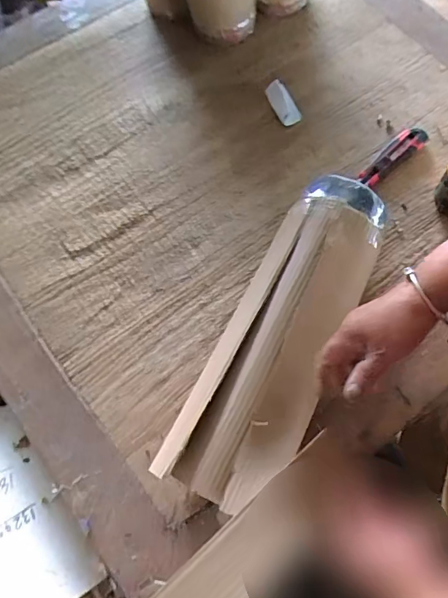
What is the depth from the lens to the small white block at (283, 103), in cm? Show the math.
Edges: (270, 83), (295, 124)
Real span parallel to the image plane ~ 8.6 cm
Apparent span = sqrt((295 - 270)**2 + (124 - 83)**2) = 48 px
Focal length ~ 470 px
Distance from the camera = focal length * real span / apparent span = 470 * 8.6 / 48 = 84.2 cm
